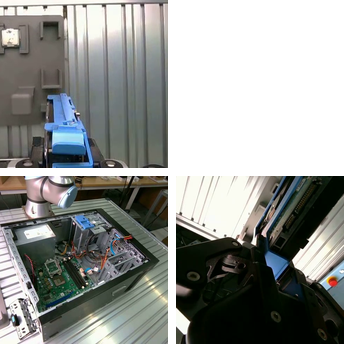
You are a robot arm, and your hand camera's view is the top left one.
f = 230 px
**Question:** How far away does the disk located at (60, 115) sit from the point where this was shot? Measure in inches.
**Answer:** 6.7 in

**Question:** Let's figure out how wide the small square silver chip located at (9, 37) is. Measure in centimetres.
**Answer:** 3.4 cm

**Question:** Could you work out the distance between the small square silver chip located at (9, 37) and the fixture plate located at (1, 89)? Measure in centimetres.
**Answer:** 10.4 cm

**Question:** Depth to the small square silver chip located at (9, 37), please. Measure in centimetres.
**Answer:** 44.8 cm

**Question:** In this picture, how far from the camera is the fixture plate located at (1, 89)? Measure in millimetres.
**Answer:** 461 mm

